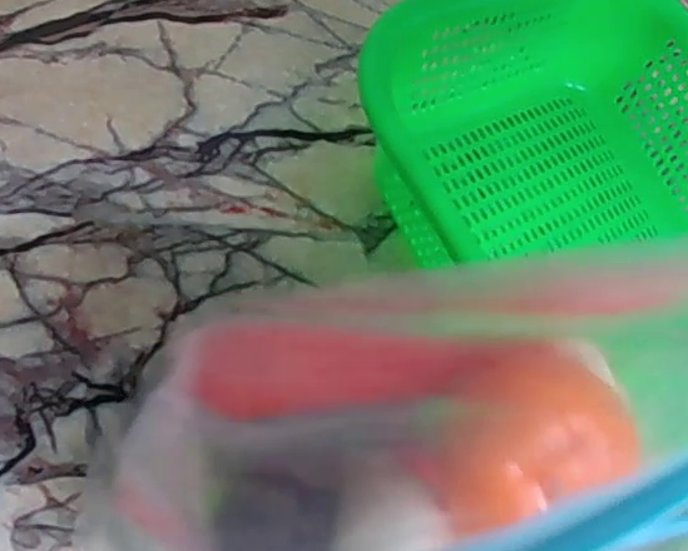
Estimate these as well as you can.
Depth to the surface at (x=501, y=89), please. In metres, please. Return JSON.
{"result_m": 0.524}

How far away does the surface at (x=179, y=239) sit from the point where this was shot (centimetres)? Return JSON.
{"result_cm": 43.6}

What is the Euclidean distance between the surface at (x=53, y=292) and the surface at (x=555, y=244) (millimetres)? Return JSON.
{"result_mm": 297}

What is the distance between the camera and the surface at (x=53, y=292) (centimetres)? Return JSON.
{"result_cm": 40.6}

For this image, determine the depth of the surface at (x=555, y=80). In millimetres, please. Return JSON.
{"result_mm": 547}

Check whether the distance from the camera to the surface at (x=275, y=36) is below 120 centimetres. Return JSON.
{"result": true}

